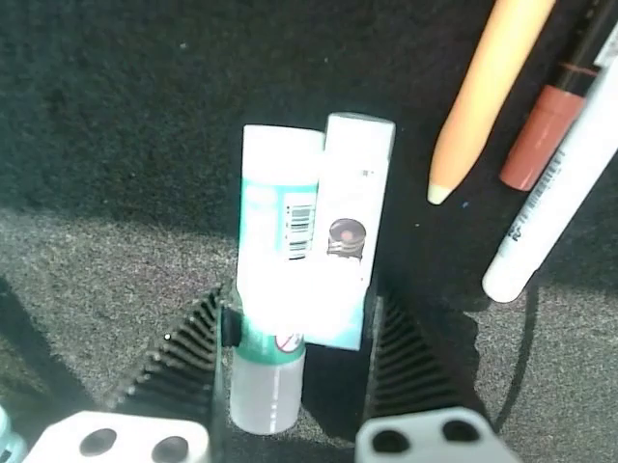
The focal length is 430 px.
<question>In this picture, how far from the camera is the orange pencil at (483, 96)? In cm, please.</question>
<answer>10.2 cm or so.</answer>
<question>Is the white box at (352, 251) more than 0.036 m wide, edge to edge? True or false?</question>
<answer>False</answer>
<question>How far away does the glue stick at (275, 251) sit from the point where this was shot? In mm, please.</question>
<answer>Somewhere near 115 mm.</answer>
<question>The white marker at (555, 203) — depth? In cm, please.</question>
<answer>11.5 cm or so.</answer>
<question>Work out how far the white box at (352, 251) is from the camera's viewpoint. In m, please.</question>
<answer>Around 0.116 m.</answer>
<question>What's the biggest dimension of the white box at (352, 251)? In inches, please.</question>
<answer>Looks like 2.5 in.</answer>
